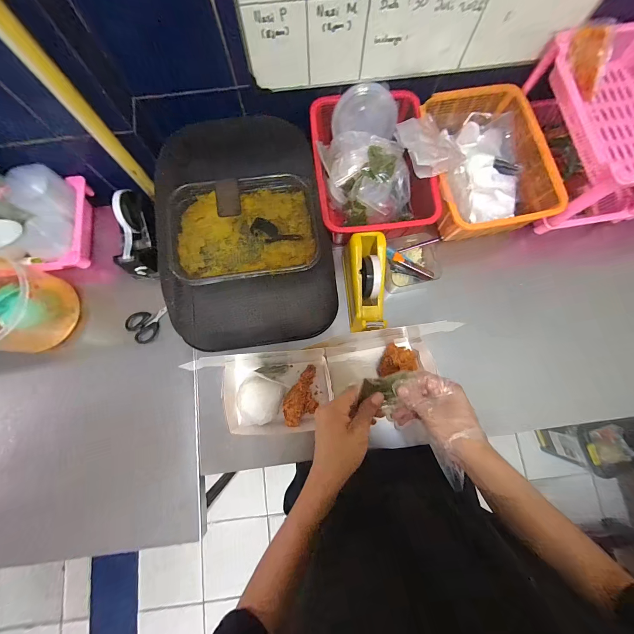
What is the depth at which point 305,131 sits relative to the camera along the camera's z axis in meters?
0.578

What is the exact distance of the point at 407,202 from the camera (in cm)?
58.0

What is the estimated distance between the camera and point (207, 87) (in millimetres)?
511

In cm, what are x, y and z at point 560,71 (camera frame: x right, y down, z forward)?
(42.6, -43.0, 49.4)

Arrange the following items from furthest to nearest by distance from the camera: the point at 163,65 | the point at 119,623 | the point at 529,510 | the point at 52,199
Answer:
the point at 119,623, the point at 52,199, the point at 163,65, the point at 529,510

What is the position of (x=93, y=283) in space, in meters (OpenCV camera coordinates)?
(-0.497, -0.075, 0.626)

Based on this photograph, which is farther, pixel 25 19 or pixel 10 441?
pixel 10 441

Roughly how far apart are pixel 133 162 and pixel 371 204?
18.76 inches

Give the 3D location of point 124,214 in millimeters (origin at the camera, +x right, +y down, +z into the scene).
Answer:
(-363, -193, 532)

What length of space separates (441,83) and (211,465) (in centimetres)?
87.9

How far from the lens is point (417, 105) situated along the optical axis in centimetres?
56.7

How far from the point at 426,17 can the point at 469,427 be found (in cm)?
62.2

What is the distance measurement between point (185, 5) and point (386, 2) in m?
0.309

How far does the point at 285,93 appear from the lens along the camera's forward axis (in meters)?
0.541

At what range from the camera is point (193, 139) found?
541 millimetres

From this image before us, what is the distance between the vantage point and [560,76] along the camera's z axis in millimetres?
495

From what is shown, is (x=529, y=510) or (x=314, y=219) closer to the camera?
(x=529, y=510)

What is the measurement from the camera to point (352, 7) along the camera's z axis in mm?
426

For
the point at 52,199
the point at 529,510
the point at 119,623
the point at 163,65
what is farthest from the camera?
the point at 119,623

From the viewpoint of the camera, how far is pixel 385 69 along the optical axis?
20.54 inches

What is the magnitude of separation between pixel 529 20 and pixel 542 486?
191.3 cm

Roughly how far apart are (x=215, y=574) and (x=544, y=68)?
1.965 metres

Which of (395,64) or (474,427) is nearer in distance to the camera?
(474,427)
